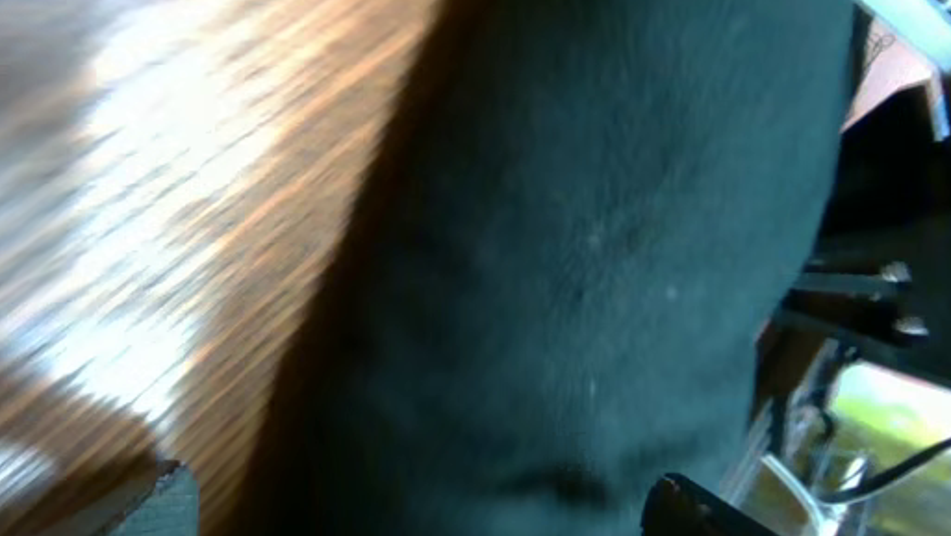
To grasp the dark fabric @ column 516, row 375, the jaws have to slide right.
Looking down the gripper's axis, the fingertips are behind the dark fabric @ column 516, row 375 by 0.02 m.
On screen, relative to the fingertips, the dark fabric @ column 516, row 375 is higher.
